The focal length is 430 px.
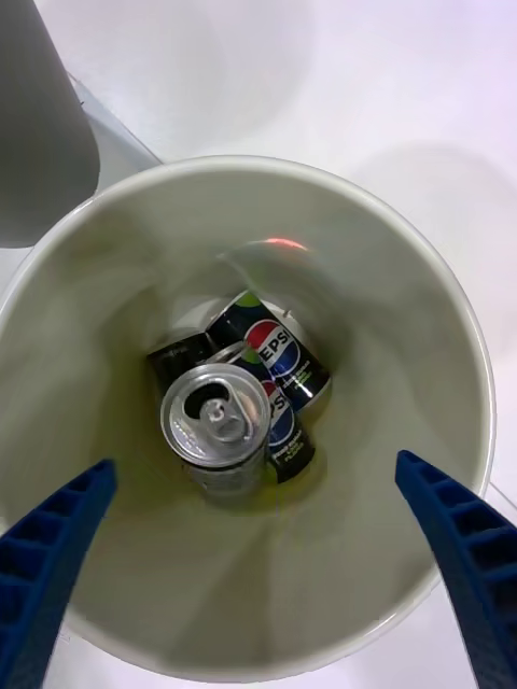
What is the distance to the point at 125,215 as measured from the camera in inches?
7.34

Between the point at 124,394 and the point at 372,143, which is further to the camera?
the point at 372,143

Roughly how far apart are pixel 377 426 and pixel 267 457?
0.080 metres

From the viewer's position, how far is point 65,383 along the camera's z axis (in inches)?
9.08

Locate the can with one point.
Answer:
(219, 425)

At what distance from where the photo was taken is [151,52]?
39.4cm

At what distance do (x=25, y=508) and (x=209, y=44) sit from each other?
0.423 metres

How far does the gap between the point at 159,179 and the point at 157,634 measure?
0.617ft

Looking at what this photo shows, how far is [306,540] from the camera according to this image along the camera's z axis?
241mm

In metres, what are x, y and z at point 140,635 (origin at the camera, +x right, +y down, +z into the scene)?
(-0.046, 0.117, 0.170)

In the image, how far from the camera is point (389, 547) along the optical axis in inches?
7.75

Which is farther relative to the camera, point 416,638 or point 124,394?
point 416,638

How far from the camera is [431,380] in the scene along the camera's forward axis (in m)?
0.211

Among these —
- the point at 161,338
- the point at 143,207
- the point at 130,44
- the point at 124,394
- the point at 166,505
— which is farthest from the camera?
the point at 130,44

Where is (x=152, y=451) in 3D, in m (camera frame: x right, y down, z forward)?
(-0.074, 0.076, 0.310)

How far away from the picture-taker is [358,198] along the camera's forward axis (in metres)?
0.173

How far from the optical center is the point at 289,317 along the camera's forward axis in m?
0.376

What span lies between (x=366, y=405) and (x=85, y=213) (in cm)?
21.0
